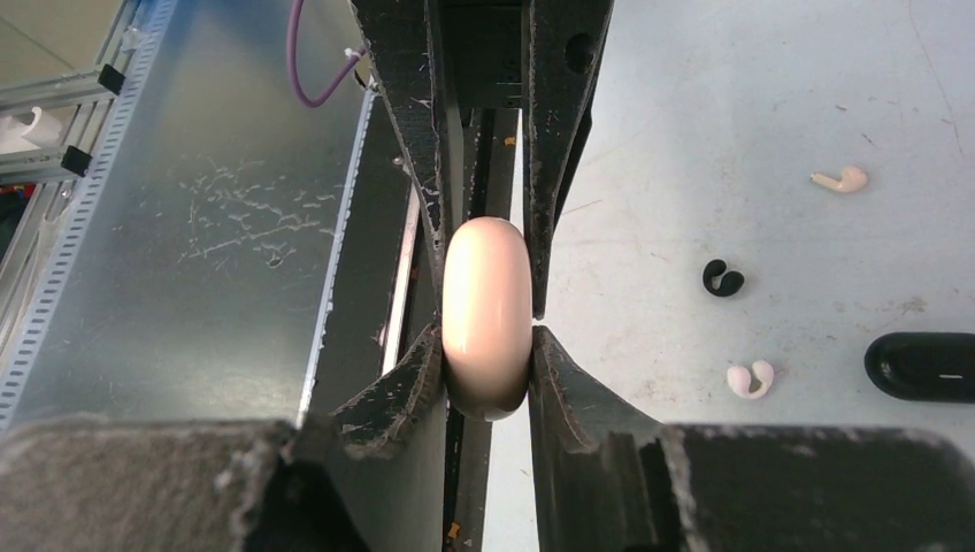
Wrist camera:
Robot, how far are your fingertips from the white earbud located at (739, 378)? Measure in centimetres. Round it. Return JSON. Answer: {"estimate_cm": 23}
I need to center on the black earbud located at (732, 281). Shift left or right? Return JSON. Answer: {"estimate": "right"}
How far is the black earbud located at (732, 281) beyond where the jaws currently end, along the gripper axis? Measure in centimetres. Round it. Return JSON. Answer: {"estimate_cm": 13}
